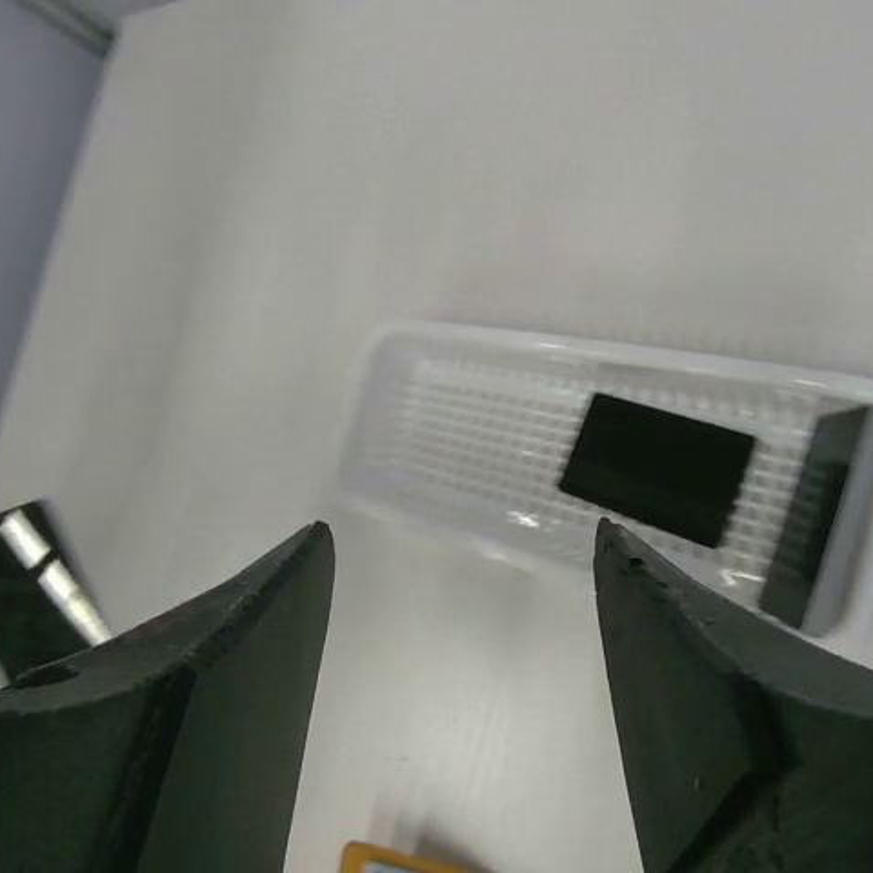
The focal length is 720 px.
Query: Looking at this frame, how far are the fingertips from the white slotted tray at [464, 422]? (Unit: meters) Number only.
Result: 0.254
